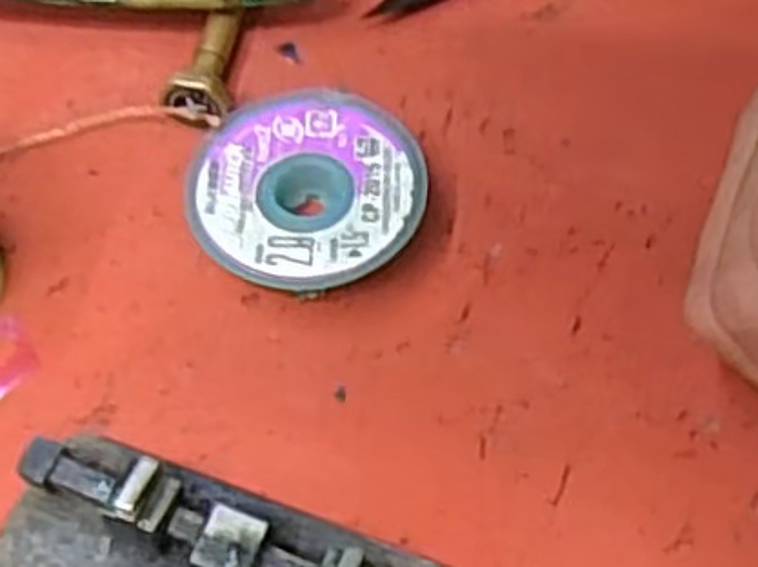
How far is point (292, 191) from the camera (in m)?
0.21
